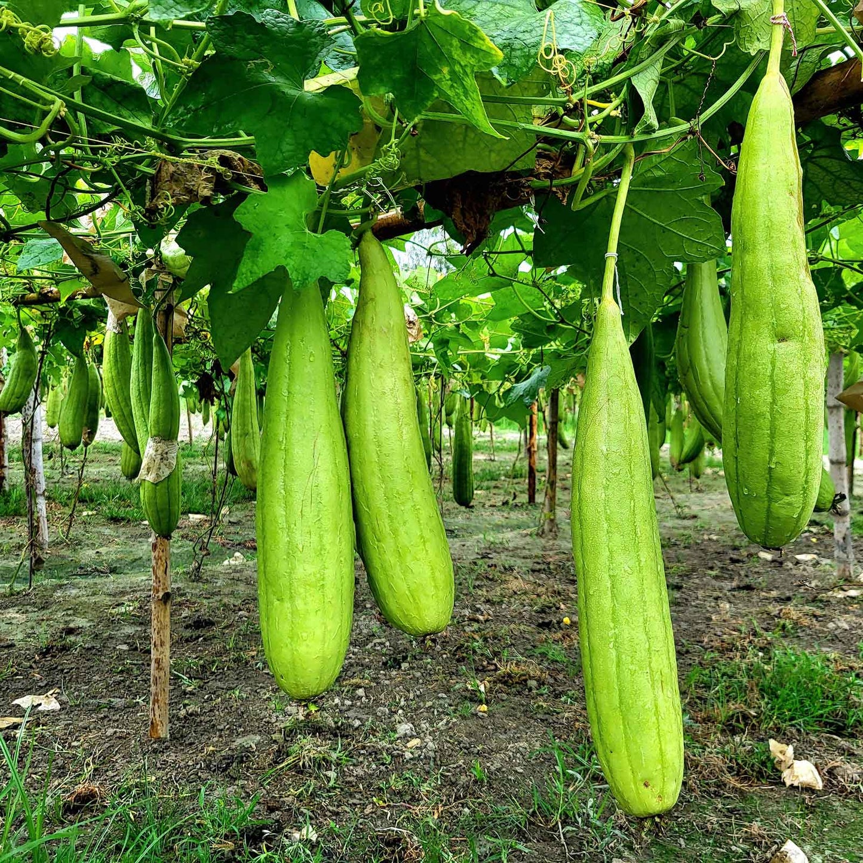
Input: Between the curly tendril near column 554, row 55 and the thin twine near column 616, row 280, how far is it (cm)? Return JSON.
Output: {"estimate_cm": 17.8}
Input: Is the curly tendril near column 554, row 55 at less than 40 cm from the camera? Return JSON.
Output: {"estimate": false}
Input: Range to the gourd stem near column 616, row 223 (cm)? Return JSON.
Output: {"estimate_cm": 79.1}
